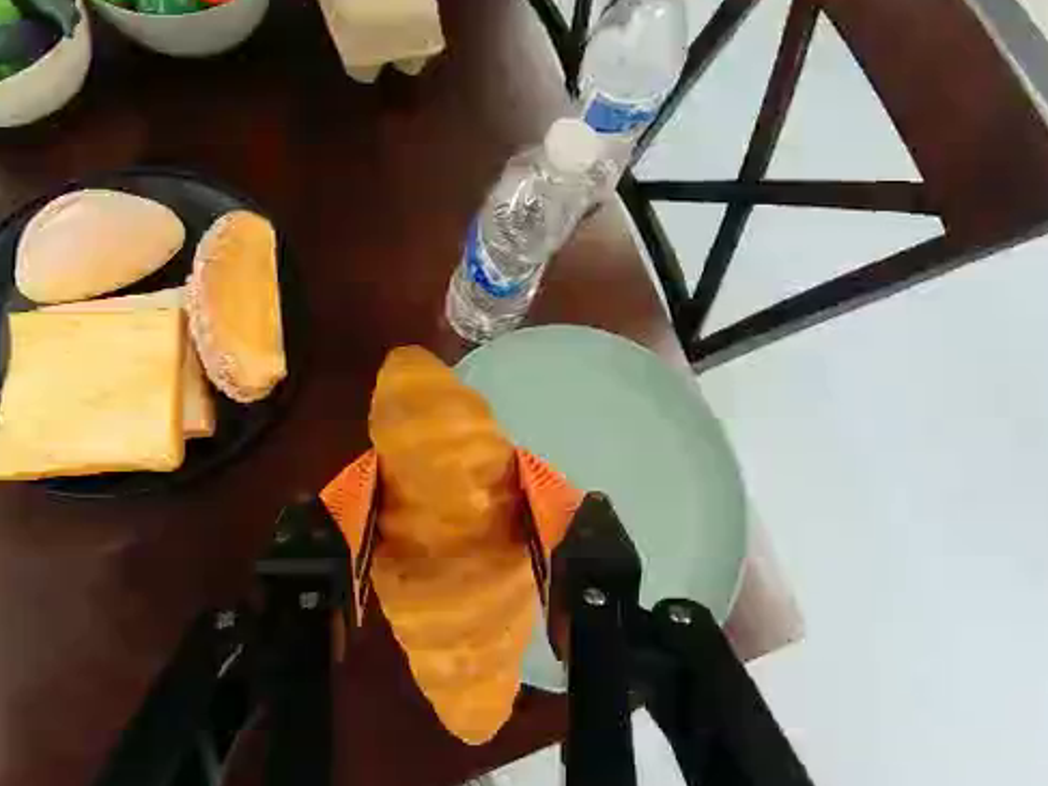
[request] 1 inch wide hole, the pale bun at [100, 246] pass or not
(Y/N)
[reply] N
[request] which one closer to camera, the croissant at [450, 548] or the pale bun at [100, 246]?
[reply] croissant
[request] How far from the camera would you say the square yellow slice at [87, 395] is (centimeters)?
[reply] 32.8
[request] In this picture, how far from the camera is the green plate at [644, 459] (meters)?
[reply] 0.396
